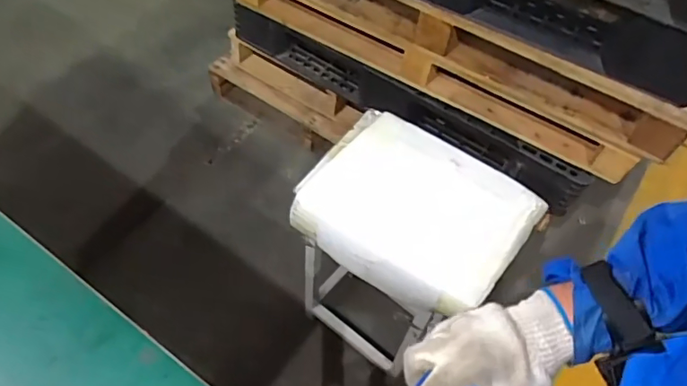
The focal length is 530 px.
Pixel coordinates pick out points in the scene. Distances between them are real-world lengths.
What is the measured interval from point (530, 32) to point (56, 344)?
0.960 m

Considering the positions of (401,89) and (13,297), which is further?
(401,89)

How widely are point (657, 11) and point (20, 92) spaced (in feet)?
5.591

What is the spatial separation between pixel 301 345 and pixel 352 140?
68.7 cm

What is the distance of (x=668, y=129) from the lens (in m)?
0.988

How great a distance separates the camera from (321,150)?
164.2 cm

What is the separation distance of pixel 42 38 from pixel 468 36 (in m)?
1.358

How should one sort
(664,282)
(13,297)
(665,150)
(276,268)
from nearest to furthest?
(664,282), (13,297), (665,150), (276,268)

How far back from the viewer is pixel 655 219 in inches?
18.36

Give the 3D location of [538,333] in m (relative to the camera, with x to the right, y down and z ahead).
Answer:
(0.172, 0.124, 0.464)

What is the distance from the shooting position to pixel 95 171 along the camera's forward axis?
1.680 metres

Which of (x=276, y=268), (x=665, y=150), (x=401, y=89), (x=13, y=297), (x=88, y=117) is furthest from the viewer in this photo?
(x=88, y=117)

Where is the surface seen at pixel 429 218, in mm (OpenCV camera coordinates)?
(151, 45, 931)

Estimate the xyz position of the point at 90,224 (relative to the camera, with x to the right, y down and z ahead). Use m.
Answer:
(-0.814, 0.102, 1.694)

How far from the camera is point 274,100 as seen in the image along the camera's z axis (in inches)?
65.15

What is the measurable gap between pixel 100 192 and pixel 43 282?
4.019 ft

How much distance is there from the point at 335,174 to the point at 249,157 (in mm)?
850

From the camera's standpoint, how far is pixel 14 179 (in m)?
1.649

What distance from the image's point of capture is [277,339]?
1400 mm

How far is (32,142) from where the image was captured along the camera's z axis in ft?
5.434

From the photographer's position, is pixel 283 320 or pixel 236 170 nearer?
pixel 283 320

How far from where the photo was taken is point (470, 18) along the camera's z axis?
106.9 cm

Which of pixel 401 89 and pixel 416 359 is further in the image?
pixel 401 89
